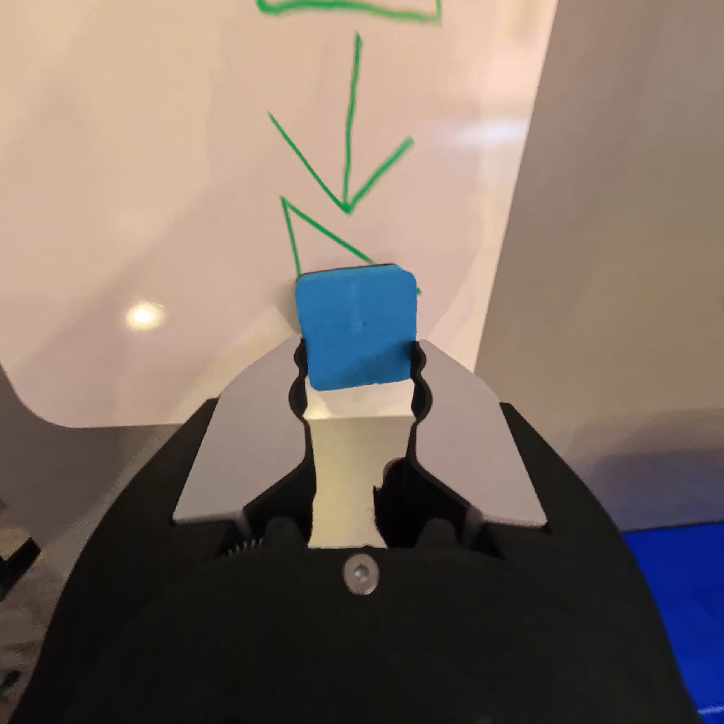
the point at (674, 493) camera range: 0.24m
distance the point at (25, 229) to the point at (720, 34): 0.28m
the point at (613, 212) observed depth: 0.14m
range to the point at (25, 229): 0.12m
